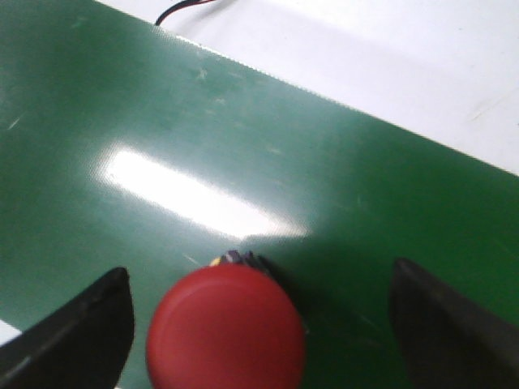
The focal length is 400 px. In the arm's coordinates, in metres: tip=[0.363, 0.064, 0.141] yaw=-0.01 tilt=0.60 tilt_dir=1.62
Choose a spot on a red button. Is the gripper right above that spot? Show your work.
Red button: at (225, 330)
Where the gripper would land: (267, 294)
Gap right in the picture ≈ -0.009 m
Gap up in the picture ≈ -0.008 m
Picture right, in the arm's axes = (cos(yaw), sin(yaw)) = (cos(-0.01), sin(-0.01)) = (1.000, -0.010)
Picture up, in the arm's axes = (-sin(yaw), cos(yaw)) = (0.010, 1.000)
Move = gap right × picture right + gap up × picture up = -0.009 × (1.000, -0.010) + (-0.008) × (0.010, 1.000) = (-0.009, -0.008) m
Goal = tip + move = (0.363, 0.064) + (-0.009, -0.008) = (0.354, 0.056) m
Distance to move = √((-0.009)² + (-0.008)²) = 0.012 m
Lined up (within 0.02 m)? 0.012 < 0.02, so yes
